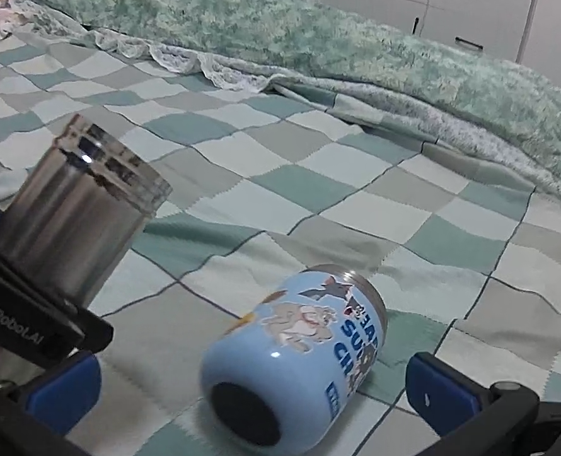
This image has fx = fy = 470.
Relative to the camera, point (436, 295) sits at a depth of 41.0cm.
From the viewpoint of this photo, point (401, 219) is 53.9cm away.
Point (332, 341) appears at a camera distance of 25.0cm.
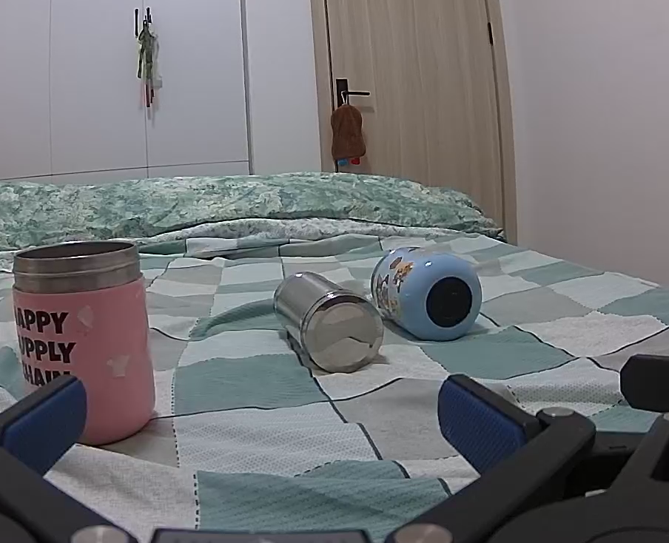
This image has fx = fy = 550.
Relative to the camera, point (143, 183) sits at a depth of 121.2cm.
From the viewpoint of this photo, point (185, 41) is 216.8cm away.
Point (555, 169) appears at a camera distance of 225.5cm.
